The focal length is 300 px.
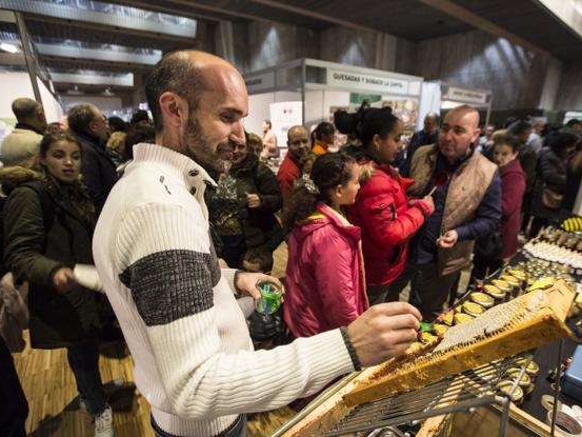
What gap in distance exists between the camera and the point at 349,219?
199 centimetres

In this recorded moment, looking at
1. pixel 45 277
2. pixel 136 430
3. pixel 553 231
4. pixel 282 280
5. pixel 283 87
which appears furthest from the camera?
pixel 283 87

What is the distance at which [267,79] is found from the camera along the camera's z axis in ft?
14.7

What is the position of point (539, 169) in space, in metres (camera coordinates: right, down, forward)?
(3.26, -0.65, 3.79)

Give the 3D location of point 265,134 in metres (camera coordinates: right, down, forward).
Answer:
(-0.46, -1.58, 5.70)

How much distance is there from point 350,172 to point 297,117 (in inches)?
147

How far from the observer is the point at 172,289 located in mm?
539

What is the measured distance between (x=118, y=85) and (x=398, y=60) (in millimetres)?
19338

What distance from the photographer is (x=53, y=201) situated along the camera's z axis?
1.55 meters

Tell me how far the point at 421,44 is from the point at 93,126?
12874mm

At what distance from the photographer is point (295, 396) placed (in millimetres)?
558

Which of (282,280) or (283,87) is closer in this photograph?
(282,280)

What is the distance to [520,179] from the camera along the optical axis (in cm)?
254

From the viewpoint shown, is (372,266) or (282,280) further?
(282,280)

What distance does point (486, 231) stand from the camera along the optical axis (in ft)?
6.60

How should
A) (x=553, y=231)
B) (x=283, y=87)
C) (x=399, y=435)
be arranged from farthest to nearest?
(x=283, y=87) → (x=553, y=231) → (x=399, y=435)

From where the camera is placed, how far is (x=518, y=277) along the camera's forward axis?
1604 mm

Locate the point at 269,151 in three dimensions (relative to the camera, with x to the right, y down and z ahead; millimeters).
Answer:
(-387, -1278, 5736)

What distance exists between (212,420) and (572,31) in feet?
11.8

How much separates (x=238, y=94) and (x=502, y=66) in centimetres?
1332

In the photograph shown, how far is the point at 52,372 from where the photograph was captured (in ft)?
7.96

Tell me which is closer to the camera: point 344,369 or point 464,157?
point 344,369

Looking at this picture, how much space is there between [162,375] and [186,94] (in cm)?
62
